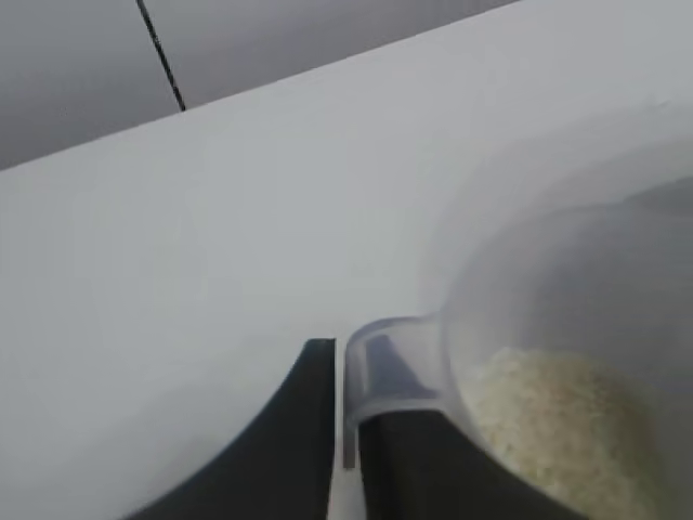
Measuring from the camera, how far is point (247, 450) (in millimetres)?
78

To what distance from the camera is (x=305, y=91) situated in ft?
1.07

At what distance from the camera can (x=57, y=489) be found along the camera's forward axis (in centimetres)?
17.5

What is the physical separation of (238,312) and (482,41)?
0.749ft

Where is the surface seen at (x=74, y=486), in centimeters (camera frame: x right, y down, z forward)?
(-8.7, 7.5, 17.5)

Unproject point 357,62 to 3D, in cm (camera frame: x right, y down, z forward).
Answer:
(0.3, -11.2, 34.3)

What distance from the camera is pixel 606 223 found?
0.22m

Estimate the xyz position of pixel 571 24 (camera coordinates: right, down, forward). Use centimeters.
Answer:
(13.0, -13.2, 33.7)

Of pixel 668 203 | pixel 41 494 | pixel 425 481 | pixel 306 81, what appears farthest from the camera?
pixel 306 81

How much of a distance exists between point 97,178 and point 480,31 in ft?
0.79

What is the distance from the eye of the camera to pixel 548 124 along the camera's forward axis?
268 mm

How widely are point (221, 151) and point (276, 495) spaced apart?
0.25m

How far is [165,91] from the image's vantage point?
0.41m

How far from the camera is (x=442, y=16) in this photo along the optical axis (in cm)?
44.7

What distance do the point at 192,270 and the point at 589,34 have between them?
0.26m

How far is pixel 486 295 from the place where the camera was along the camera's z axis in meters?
0.20

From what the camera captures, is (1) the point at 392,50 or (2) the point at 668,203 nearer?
(2) the point at 668,203

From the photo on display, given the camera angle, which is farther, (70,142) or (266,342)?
(70,142)

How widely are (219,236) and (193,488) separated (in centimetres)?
18.8

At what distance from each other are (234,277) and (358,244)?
53 millimetres

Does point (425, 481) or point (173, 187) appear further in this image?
point (173, 187)

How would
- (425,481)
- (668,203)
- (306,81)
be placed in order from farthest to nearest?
(306,81) → (668,203) → (425,481)

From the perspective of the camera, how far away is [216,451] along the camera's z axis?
0.579ft
